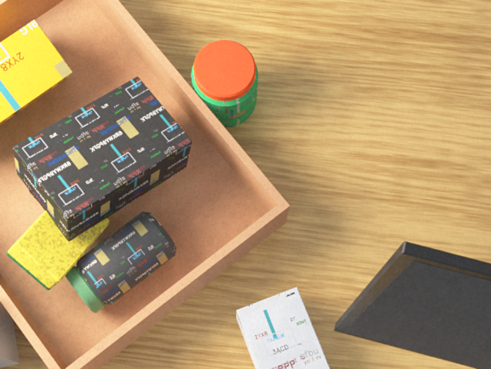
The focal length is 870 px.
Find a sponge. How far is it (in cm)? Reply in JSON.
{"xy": [51, 250], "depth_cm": 90.4}
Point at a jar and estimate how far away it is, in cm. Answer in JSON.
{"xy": [121, 261], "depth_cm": 92.2}
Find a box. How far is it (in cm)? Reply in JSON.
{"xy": [102, 157], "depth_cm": 89.5}
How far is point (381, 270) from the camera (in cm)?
59.7
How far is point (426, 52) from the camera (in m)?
1.07
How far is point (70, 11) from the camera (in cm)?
107.3
